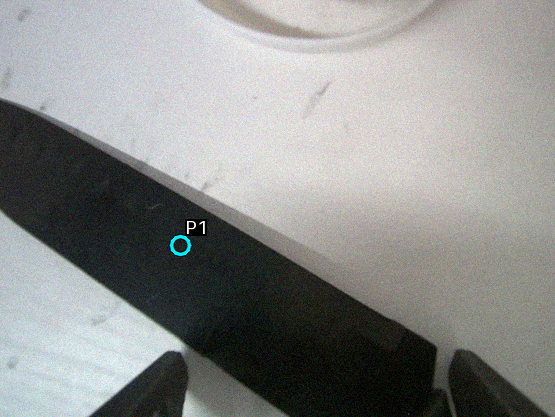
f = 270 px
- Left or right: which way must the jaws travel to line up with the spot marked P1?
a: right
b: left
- b
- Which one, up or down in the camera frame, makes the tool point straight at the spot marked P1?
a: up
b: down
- a
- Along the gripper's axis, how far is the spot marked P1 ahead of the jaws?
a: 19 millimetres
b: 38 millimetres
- a
